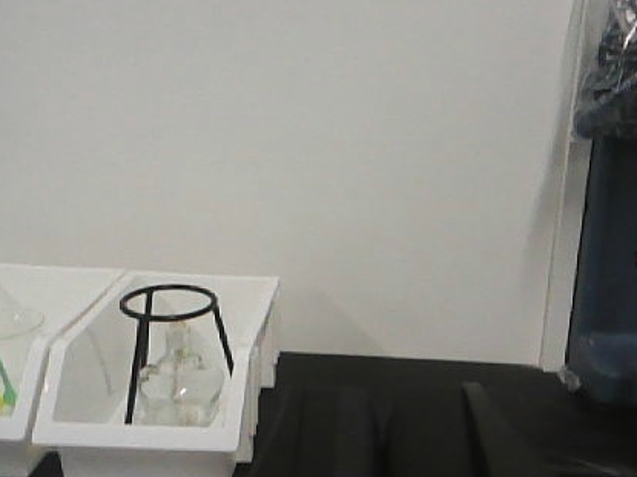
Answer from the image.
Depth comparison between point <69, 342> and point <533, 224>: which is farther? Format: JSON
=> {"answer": "point <533, 224>"}
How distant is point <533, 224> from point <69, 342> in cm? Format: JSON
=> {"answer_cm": 47.6}
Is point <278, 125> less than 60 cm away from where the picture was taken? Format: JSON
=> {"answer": false}
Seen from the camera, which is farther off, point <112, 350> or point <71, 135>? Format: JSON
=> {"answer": "point <71, 135>"}
